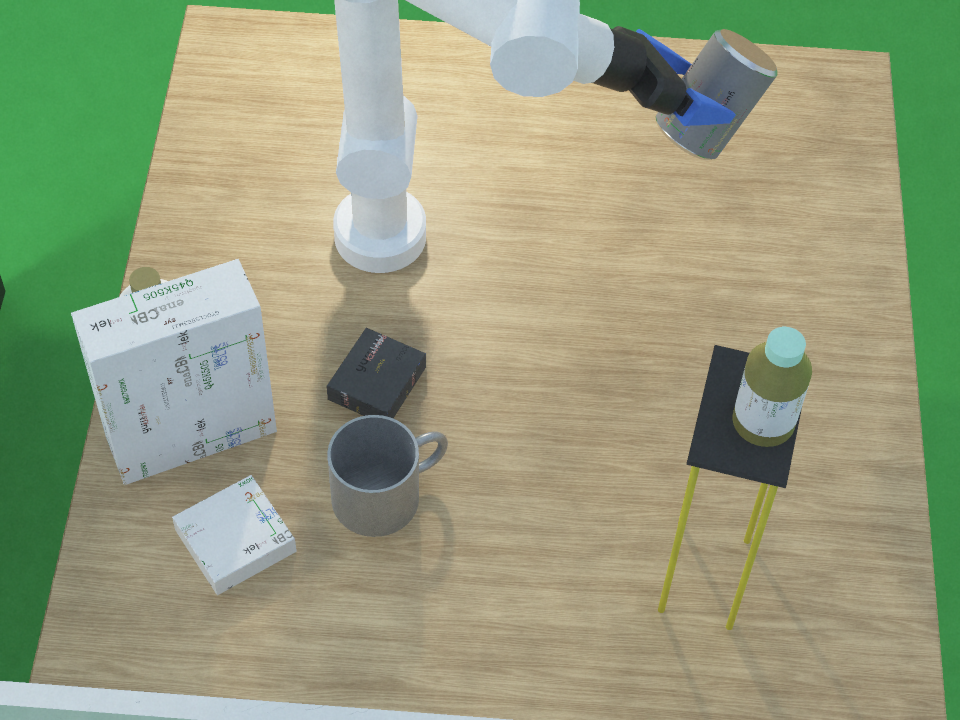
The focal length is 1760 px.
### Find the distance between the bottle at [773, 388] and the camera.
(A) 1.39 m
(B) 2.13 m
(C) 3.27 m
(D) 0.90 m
A

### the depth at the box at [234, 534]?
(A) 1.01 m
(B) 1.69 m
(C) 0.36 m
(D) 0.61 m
B

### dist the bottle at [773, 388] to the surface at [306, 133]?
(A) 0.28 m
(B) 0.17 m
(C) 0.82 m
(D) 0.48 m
C

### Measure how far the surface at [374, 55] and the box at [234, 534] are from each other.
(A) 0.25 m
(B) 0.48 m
B

